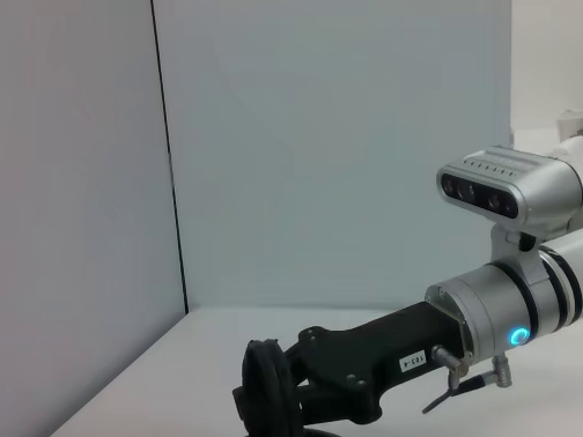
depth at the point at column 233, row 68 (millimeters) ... 788
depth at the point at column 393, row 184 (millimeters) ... 782
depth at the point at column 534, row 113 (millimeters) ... 2080
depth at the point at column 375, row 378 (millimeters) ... 406
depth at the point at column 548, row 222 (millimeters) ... 400
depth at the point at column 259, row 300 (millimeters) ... 865
